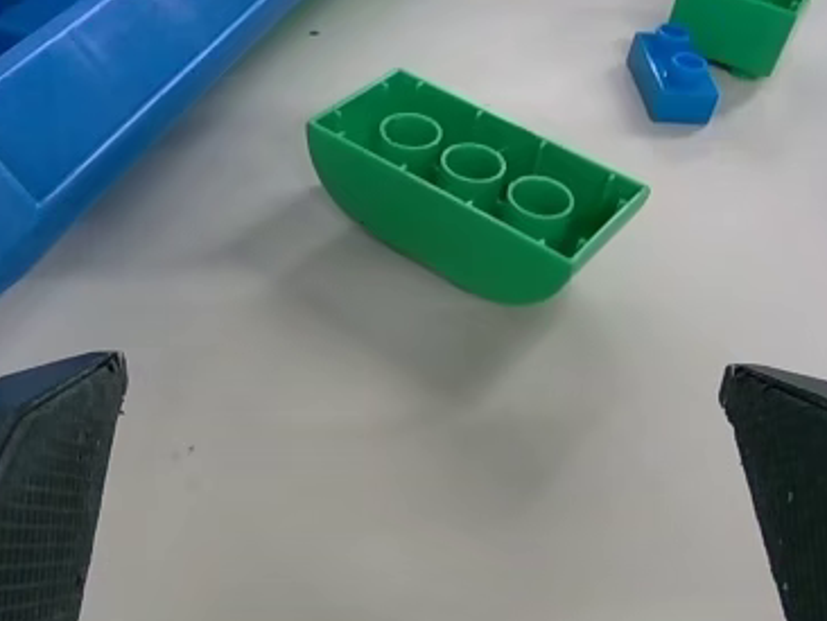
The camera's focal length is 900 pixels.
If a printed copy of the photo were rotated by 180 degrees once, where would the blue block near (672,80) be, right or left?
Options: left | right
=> left
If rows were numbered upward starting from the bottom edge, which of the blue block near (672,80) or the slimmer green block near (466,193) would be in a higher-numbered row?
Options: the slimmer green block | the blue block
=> the blue block
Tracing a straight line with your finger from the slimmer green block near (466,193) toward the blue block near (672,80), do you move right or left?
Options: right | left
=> right
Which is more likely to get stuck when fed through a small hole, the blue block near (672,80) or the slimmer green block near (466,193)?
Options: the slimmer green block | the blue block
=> the slimmer green block
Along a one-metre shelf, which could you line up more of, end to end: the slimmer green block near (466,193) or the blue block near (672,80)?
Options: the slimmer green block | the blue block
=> the blue block
